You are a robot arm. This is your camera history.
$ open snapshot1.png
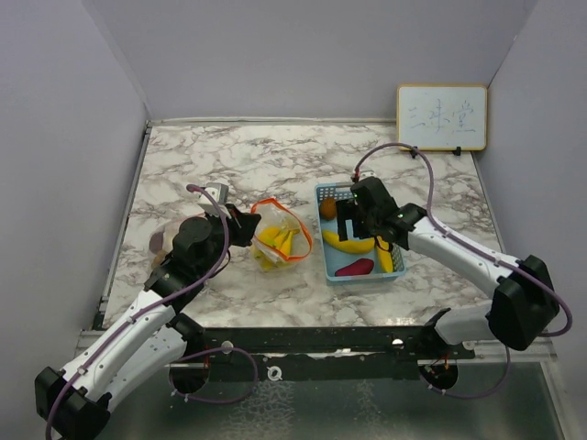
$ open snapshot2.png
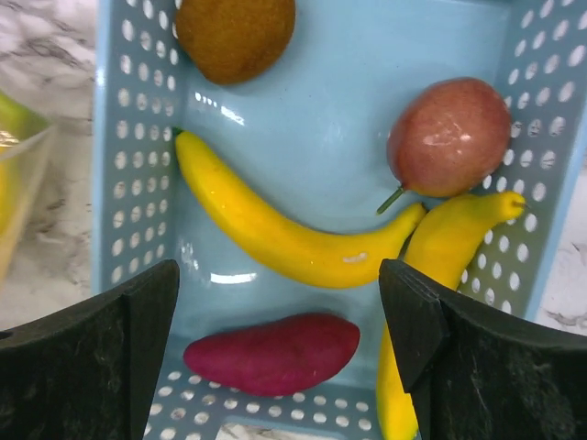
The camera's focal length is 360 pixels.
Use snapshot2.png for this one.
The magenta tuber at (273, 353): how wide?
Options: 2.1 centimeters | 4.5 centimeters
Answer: 4.5 centimeters
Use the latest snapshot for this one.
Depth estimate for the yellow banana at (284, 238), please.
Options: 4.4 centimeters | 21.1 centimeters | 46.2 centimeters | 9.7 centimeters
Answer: 21.1 centimeters
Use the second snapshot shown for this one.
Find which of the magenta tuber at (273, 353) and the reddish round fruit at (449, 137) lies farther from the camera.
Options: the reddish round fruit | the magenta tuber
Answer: the magenta tuber
